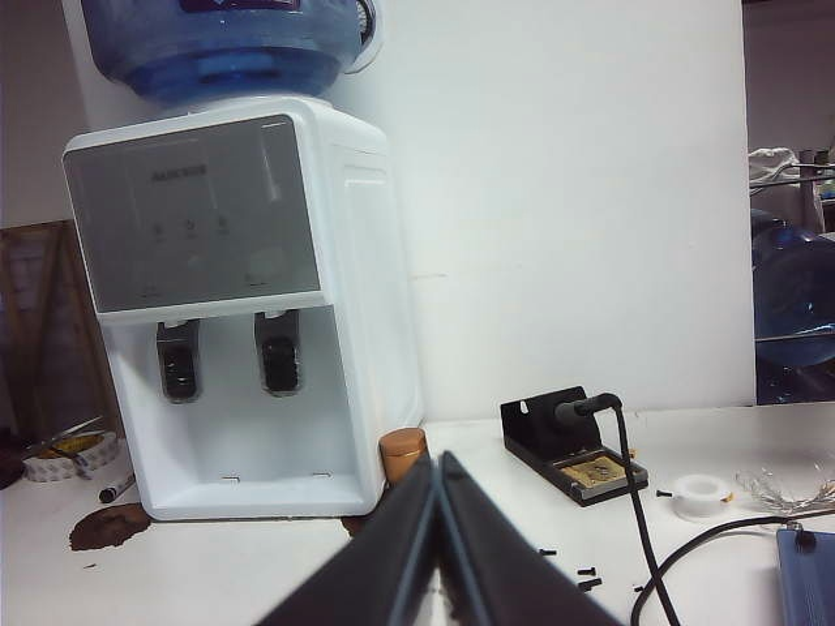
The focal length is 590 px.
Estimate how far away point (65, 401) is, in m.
2.342
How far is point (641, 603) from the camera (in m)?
0.412
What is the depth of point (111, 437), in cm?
84.4
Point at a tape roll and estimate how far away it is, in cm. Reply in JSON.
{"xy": [699, 494], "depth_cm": 52.4}
